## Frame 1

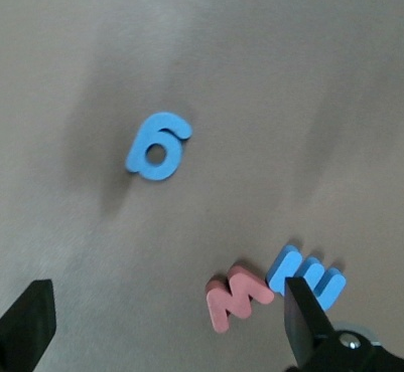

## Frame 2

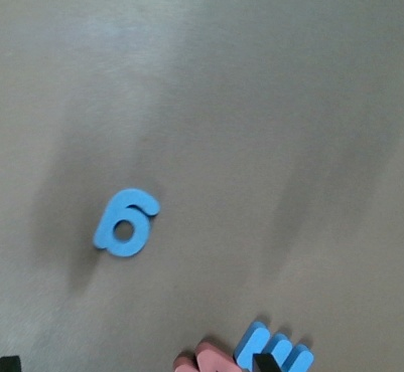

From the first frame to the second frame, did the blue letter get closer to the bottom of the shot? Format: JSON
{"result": "yes"}
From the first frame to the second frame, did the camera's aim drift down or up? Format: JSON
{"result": "up"}
